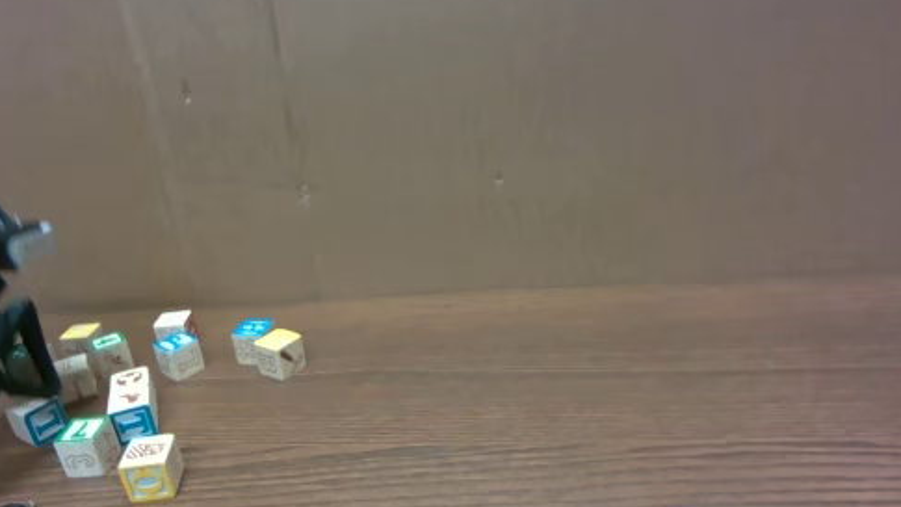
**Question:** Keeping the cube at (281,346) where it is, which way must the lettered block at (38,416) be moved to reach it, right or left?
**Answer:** right

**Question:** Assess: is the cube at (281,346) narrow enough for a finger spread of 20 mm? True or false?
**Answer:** false

